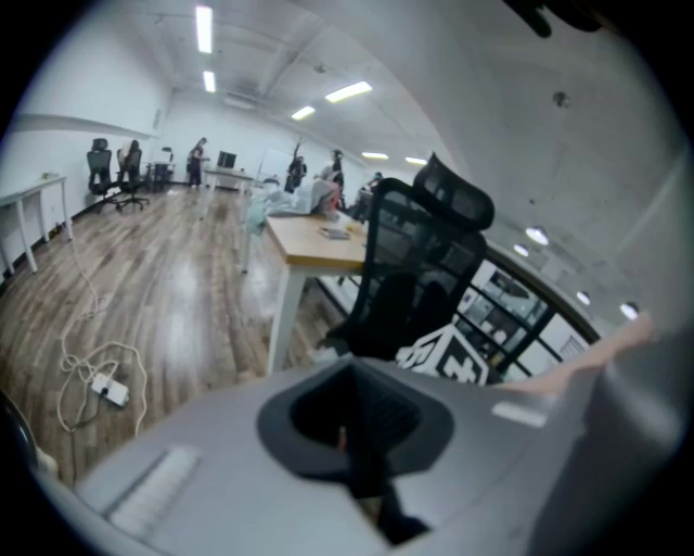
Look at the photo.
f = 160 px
**Which one is more in the foreground, the spot at [264, 304] or the spot at [207, 203]?**
the spot at [264, 304]

**Give the depth of the spot at [259, 167] relative to the camera.**
about 3.98 meters

**Calculate the distance from the spot at [259, 167] to the spot at [264, 304].**
about 4.92 meters

**What distance is the spot at [362, 180] from the camera at?**
about 5.28 meters

**the depth at the spot at [278, 317]?**
about 0.46 meters

**Order the spot at [405, 171] and the spot at [448, 291] by distance to the camera: which is closest?**
the spot at [448, 291]

**What is the direct line distance between the spot at [448, 291] and the spot at [405, 171]?**
about 5.99 meters

**Could you tell me how far apart the spot at [362, 180] and the spot at [278, 317] really are?**
about 6.05 meters

